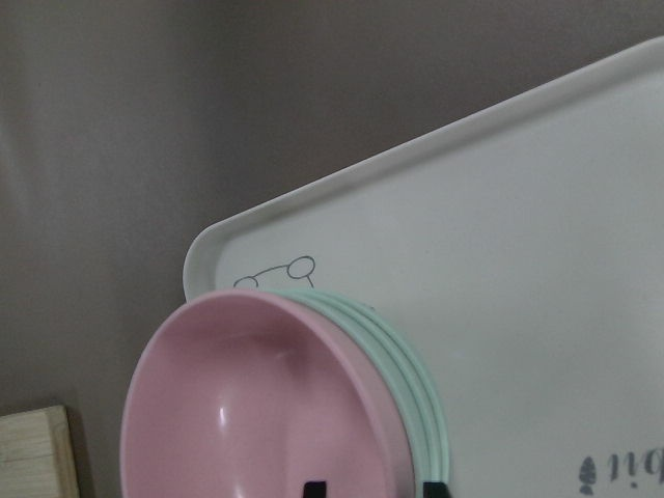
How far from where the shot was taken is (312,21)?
0.287m

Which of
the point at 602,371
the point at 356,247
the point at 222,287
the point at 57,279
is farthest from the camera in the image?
the point at 57,279

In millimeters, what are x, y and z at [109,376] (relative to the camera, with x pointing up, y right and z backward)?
(-94, -164, -351)

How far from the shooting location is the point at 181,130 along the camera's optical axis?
0.328 meters

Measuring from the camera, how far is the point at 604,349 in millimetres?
216

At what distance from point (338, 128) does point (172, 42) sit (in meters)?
0.148

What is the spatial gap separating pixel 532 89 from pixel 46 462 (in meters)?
0.412

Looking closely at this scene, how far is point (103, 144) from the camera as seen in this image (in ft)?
1.184

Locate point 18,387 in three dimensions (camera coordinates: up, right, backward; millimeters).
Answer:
(-117, -263, -398)

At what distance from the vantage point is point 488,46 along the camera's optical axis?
0.797 ft

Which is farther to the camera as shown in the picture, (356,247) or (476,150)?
(356,247)

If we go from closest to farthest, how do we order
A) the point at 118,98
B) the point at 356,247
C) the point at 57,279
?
the point at 356,247 < the point at 118,98 < the point at 57,279

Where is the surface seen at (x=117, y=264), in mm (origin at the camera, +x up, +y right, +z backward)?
(-12, -157, -350)

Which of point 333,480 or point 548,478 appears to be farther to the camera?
point 333,480

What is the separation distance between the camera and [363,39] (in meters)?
0.272

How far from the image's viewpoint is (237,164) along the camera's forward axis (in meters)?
0.307

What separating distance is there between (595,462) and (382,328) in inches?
4.50

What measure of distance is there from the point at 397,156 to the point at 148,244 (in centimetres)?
19.0

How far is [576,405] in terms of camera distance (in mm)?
220

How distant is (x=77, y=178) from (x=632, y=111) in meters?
0.368

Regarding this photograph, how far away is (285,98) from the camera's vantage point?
29.3 centimetres

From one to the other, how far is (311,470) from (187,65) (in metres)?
0.267

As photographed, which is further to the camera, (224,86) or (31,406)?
(31,406)
